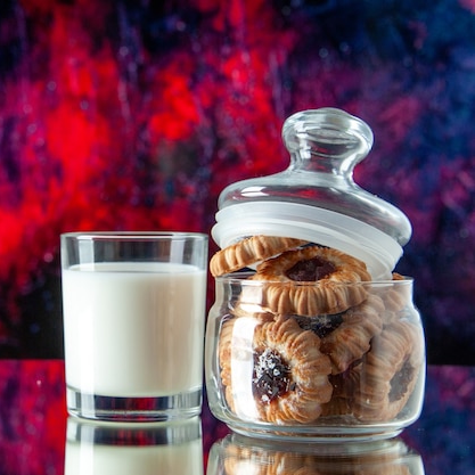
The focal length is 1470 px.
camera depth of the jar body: 25.9 inches.
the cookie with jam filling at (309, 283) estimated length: 2.3 inches.
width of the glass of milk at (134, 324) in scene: 2.8 inches.
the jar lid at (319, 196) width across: 3.3 inches.
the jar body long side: 4.0 inches.
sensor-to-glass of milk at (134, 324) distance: 29.0 inches.
